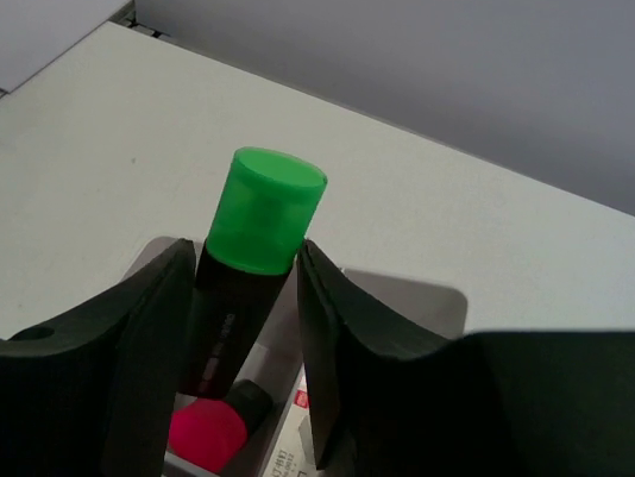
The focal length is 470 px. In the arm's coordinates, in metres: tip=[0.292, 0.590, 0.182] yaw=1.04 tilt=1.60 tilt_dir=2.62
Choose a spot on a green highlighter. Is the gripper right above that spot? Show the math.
Green highlighter: at (262, 209)
Where the gripper would land: (244, 250)
Gap right in the picture ≈ 0.000 m
Gap up in the picture ≈ -0.008 m (measured in the arm's xy plane; from this camera angle, the point appears above the landing spot)
Picture right, in the arm's axes = (cos(yaw), sin(yaw)) = (cos(1.04), sin(1.04)) = (0.506, 0.862)
Picture up, in the arm's axes = (-sin(yaw), cos(yaw)) = (-0.862, 0.506)
Move = gap right · picture right + gap up · picture up = 0.000 · (0.506, 0.862) + (-0.008) · (-0.862, 0.506) = (0.007, -0.004) m
Target = tip + move = (0.292, 0.590) + (0.007, -0.004) = (0.299, 0.586) m
Distance to move = √(0.007² + (-0.004)²) = 0.008 m
Lined up (within 0.02 m)? 0.008 < 0.02, so yes
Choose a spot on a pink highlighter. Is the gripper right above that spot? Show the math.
Pink highlighter: at (205, 433)
Where the gripper would land: (244, 250)
Gap right in the picture ≈ -0.005 m
Gap up in the picture ≈ -0.040 m
Picture right, in the arm's axes = (cos(yaw), sin(yaw)) = (cos(1.04), sin(1.04)) = (0.506, 0.862)
Picture up, in the arm's axes = (-sin(yaw), cos(yaw)) = (-0.862, 0.506)
Move = gap right · picture right + gap up · picture up = -0.005 · (0.506, 0.862) + (-0.040) · (-0.862, 0.506) = (0.032, -0.025) m
Target = tip + move = (0.292, 0.590) + (0.032, -0.025) = (0.324, 0.565) m
Distance to move = √(0.032² + (-0.025)²) = 0.041 m
Lined up (within 0.02 m)? 0.041 ≥ 0.02, so no
